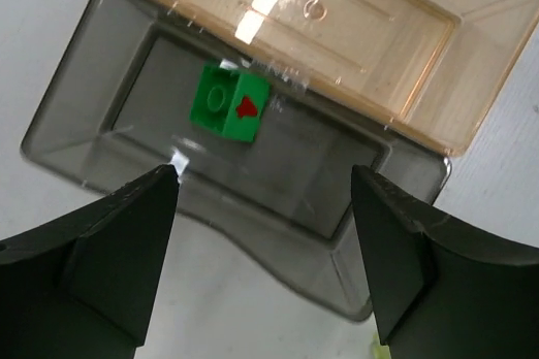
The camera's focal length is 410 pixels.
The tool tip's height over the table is 0.077 m.
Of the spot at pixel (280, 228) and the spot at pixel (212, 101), the spot at pixel (280, 228) is lower.
